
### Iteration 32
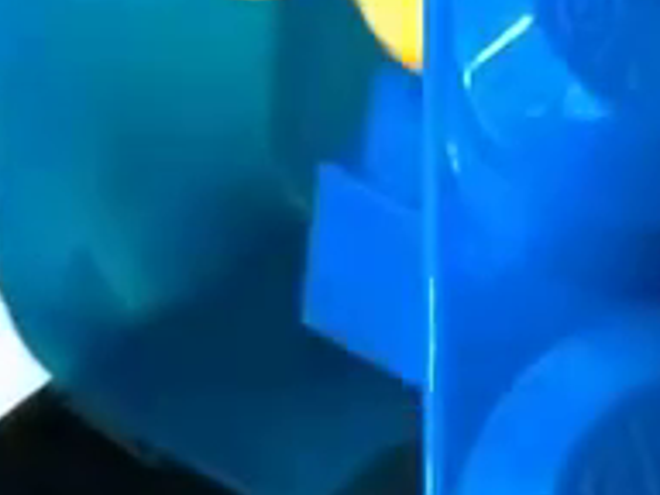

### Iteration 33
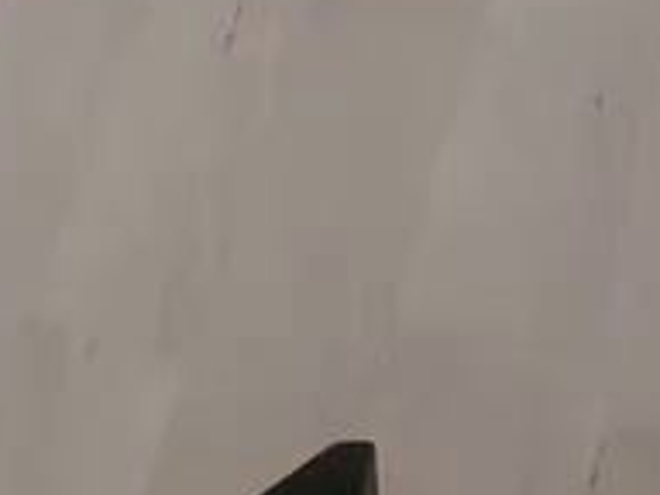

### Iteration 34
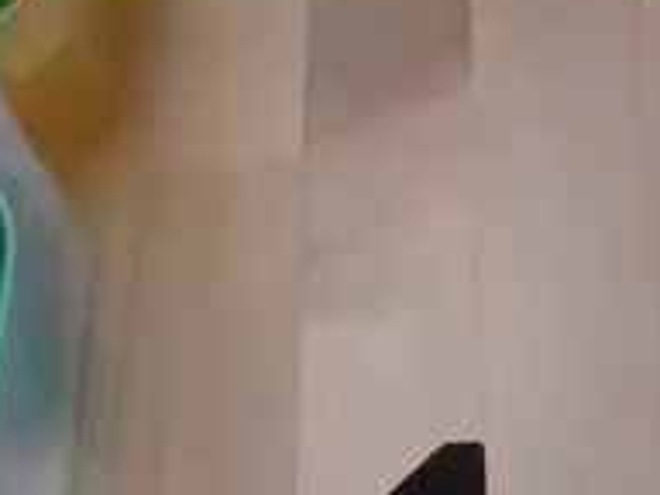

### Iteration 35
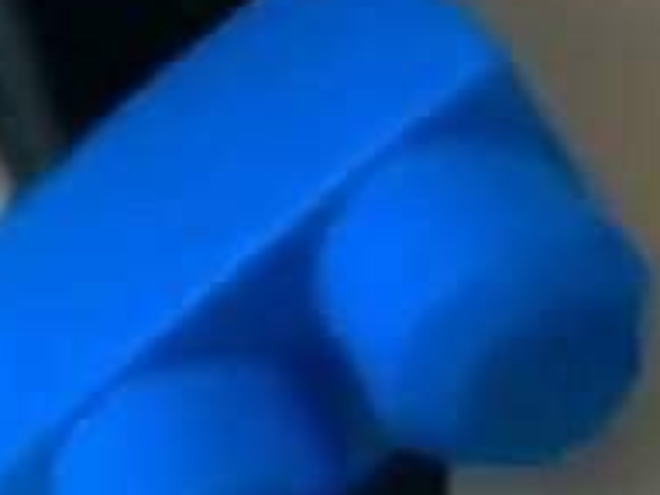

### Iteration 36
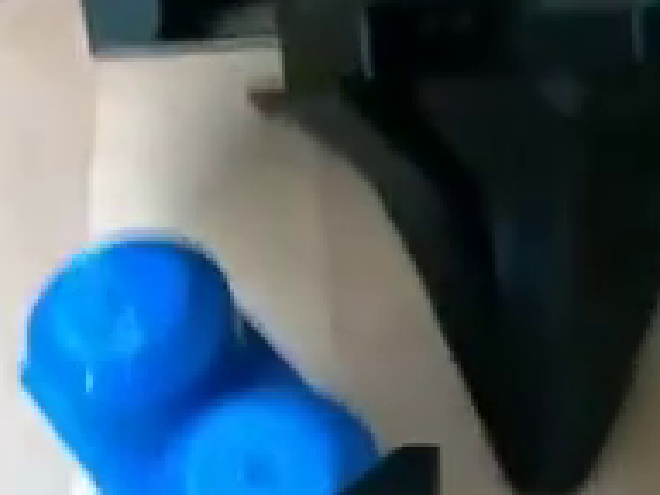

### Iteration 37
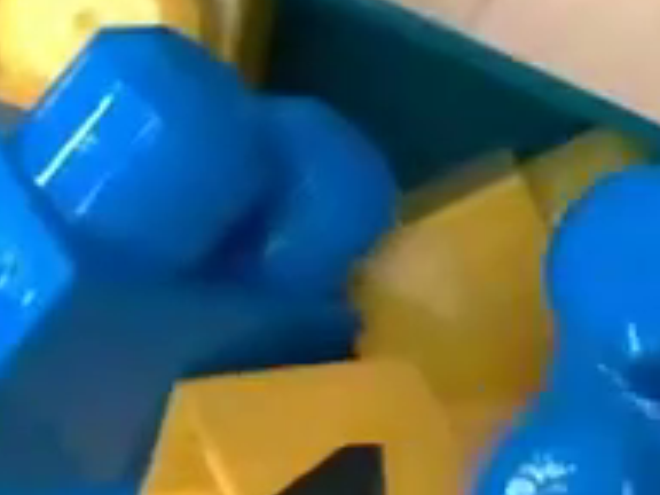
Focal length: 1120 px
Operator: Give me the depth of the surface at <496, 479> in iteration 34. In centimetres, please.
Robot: Looking through the camera, the surface at <496, 479> in iteration 34 is about 26.1 cm away.
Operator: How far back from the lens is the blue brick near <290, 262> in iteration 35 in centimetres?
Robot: The blue brick near <290, 262> in iteration 35 sits 10.0 cm from the camera.
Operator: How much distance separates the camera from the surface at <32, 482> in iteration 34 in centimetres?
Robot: The distance between the camera and the surface at <32, 482> in iteration 34 comes out to 26.6 cm.
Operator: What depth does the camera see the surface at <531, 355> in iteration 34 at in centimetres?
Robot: The surface at <531, 355> in iteration 34 sits 27.2 cm from the camera.
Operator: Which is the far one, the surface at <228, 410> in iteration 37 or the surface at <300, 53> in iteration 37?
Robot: Checking the surface at <228, 410> in iteration 37 against the surface at <300, 53> in iteration 37, the farther from the camera turns out to be the surface at <300, 53> in iteration 37.
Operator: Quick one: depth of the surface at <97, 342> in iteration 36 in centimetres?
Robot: Along the camera's viewing axis, the surface at <97, 342> in iteration 36 is 14.3 cm out.
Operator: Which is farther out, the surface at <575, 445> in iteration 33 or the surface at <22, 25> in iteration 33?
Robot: In terms of distance to the camera, between the surface at <575, 445> in iteration 33 and the surface at <22, 25> in iteration 33 the larger belongs to the surface at <22, 25> in iteration 33.
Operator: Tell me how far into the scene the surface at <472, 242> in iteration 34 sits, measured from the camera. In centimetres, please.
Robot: From the lens, the surface at <472, 242> in iteration 34 is about 28.9 cm away.
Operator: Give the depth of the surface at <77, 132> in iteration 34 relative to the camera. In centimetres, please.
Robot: The camera is separated from the surface at <77, 132> in iteration 34 by 31.5 cm.
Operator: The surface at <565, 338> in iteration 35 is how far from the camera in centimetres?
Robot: The surface at <565, 338> in iteration 35 sits 9.1 cm from the camera.
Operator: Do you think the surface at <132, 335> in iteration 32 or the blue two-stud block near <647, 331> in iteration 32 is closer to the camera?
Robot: Checking the surface at <132, 335> in iteration 32 against the blue two-stud block near <647, 331> in iteration 32, the one with less depth is the blue two-stud block near <647, 331> in iteration 32.
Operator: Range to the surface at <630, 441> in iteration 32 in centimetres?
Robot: The surface at <630, 441> in iteration 32 is at a depth of 6.1 cm.
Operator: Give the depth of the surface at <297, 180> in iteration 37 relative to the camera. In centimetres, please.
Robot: In camera coordinates, the surface at <297, 180> in iteration 37 has a depth of 14.7 cm.
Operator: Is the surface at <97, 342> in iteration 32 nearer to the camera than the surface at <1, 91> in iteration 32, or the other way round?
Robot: Looking at the surface at <1, 91> in iteration 32 and the surface at <97, 342> in iteration 32, the camera sits closer to the surface at <1, 91> in iteration 32.
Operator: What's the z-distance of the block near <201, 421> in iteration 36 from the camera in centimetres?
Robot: From the lens, the block near <201, 421> in iteration 36 is about 14.1 cm away.
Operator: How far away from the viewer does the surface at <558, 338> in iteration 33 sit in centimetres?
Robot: The surface at <558, 338> in iteration 33 lies at roughly 27.0 cm from the camera.
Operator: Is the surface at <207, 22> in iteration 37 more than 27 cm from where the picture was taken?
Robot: no
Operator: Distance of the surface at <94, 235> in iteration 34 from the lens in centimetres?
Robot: The surface at <94, 235> in iteration 34 sits 31.6 cm from the camera.
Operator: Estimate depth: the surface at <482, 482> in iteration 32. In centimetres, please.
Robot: The distance between the lens and the surface at <482, 482> in iteration 32 is 6.6 cm.
